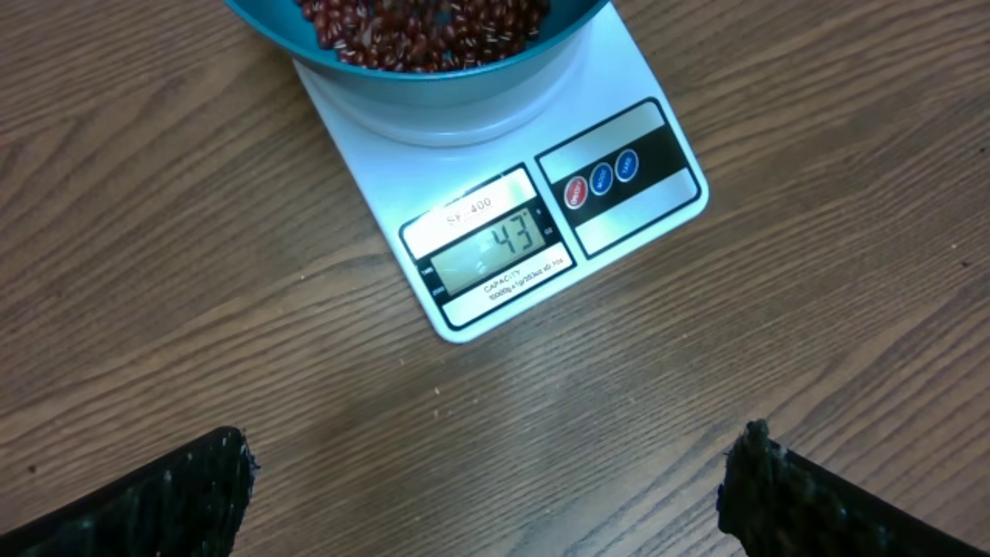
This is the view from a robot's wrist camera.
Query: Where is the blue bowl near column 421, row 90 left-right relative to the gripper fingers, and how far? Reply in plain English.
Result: In the left-right direction, the blue bowl is displaced from the claw by 25 mm to the left.
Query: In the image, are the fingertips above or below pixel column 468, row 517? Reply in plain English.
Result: The fingertips appear above pixel column 468, row 517 in the image.
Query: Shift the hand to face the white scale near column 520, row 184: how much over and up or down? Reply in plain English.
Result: Centering the claw on the white scale means moving it 12 mm to the right and 8 mm up.
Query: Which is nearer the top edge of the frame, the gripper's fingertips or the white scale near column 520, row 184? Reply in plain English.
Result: The white scale near column 520, row 184 is closer to the top edge than the gripper's fingertips.
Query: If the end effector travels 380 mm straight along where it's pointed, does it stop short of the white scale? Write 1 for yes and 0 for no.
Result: 0
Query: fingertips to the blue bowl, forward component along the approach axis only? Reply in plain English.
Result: Ignoring sideways offset, the blue bowl is ahead of the fingertips along the approach axis by 109 mm.
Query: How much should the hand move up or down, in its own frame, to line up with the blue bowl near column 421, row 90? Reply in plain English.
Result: In the gripper's frame, the vertical correction needed to align with the blue bowl near column 421, row 90 is 55 mm up.
